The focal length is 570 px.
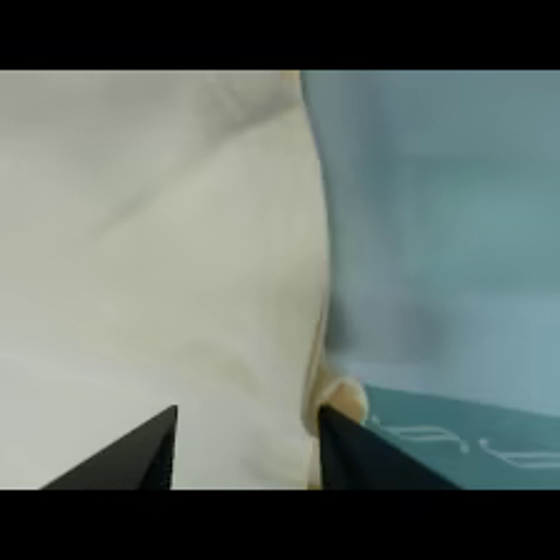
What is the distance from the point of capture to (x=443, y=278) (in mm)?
174

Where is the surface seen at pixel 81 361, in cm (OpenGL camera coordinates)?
(-8.6, -2.7, -30.3)

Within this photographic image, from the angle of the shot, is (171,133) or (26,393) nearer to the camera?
(171,133)

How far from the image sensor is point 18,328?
30.5 cm

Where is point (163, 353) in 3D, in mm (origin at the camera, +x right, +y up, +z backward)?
(-37, -20, -266)

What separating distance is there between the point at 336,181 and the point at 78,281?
13.9 cm

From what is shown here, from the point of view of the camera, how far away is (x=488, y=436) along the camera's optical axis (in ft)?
0.667

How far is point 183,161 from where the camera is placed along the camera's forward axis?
0.193m

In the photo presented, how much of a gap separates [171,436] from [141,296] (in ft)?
0.289

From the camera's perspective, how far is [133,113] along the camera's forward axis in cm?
19.1

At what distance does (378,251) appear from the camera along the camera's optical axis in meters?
0.179

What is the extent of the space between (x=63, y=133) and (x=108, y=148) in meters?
0.020

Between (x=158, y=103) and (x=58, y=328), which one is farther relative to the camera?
(x=58, y=328)

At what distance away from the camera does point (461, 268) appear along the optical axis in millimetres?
169

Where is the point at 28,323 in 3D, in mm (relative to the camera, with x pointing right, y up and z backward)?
(-112, -7, -300)

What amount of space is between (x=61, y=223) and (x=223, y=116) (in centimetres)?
10.0

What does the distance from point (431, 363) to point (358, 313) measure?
30mm

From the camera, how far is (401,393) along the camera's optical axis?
0.691ft

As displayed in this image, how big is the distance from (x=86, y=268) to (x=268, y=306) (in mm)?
89

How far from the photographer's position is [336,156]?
16.6 cm
